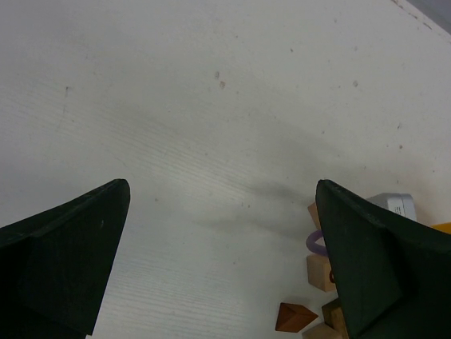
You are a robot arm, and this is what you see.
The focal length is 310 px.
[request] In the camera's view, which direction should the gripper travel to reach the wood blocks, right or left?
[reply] Right.
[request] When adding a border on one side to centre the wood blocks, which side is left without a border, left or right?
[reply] Left.
